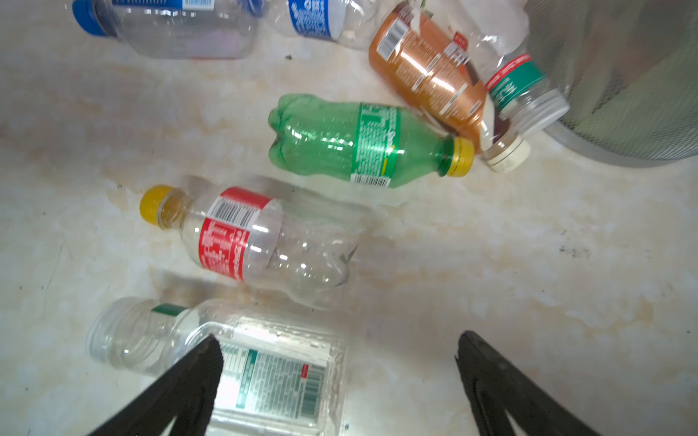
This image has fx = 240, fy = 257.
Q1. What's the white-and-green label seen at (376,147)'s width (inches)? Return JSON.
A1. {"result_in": 1.2}

